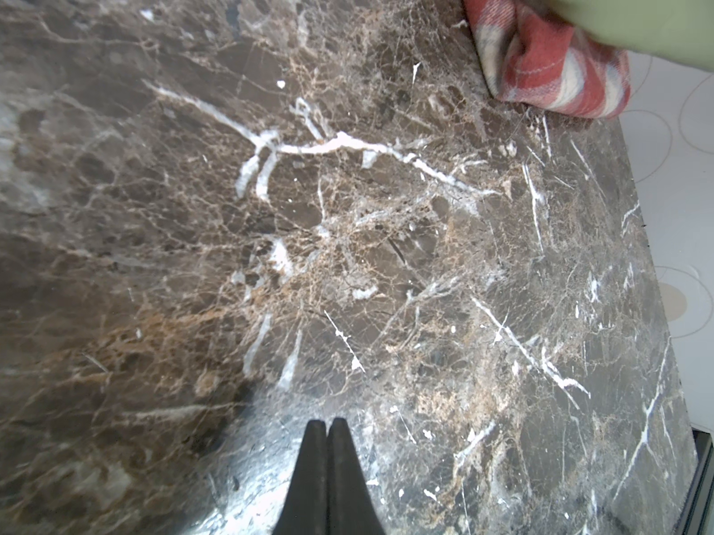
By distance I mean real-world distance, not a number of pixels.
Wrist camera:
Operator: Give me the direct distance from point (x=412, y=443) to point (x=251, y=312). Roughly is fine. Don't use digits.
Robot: ten centimetres
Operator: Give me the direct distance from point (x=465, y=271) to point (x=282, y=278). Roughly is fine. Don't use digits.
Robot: thirteen centimetres
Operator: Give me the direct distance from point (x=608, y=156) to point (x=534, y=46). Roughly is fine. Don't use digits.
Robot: twenty-six centimetres
